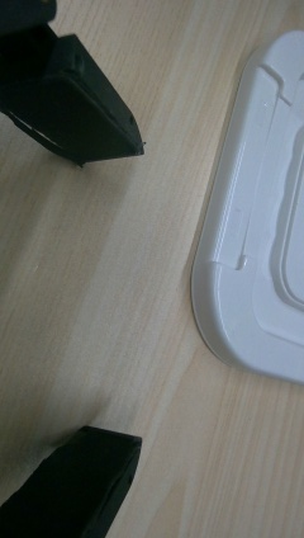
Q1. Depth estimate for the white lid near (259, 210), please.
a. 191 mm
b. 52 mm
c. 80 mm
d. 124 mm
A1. d. 124 mm

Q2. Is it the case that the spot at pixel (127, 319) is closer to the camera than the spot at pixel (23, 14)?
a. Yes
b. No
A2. b. No

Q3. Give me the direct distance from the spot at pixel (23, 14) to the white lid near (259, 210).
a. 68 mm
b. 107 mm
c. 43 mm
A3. b. 107 mm

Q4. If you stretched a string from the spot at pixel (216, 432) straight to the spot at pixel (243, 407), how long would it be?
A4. 18 mm

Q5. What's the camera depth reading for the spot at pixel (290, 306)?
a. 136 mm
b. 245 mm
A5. a. 136 mm

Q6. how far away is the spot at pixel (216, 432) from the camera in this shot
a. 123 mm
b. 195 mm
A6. a. 123 mm

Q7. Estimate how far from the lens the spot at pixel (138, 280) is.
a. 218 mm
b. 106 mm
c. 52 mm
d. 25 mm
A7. b. 106 mm

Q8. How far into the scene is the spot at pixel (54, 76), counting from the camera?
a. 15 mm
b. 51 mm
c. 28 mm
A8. b. 51 mm

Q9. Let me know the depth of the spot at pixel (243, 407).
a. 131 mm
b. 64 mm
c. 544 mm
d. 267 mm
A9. a. 131 mm

